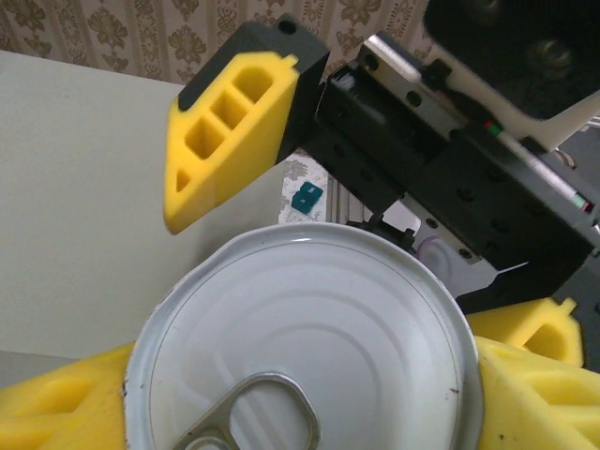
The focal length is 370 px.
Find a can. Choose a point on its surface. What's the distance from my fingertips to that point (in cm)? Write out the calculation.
Where the fingertips would meet: pixel (310, 359), depth ≈ 9.4 cm
Can: pixel (311, 337), depth ≈ 7.9 cm
Forward = object depth − fingertip depth = 7.9 − 9.4 = -1.5 cm
Right of the fingertips ≈ 0.0 cm
Down from the fingertips ≈ -1.0 cm
Straight-line distance = √(forward² + right² + down²) = √((-1.5)² + 0.0² + (-1.0)²) = 1.8 cm
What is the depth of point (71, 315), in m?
0.17
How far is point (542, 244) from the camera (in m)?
0.12
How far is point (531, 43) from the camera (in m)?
0.08
